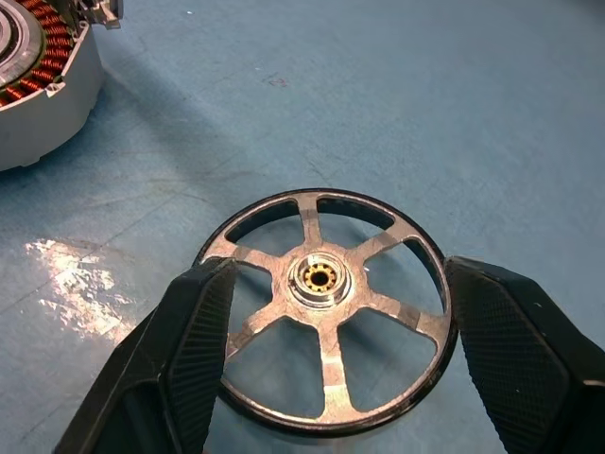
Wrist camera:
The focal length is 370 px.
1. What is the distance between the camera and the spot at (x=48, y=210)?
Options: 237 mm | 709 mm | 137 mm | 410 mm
137 mm
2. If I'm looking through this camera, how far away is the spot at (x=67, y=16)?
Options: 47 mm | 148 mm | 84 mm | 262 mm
148 mm
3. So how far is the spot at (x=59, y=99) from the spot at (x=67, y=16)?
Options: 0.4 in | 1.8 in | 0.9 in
1.8 in
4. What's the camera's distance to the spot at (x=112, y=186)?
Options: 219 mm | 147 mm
147 mm
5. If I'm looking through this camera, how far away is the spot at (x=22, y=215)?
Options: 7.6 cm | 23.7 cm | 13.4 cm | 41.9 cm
13.4 cm
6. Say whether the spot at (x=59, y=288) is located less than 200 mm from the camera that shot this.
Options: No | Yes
Yes
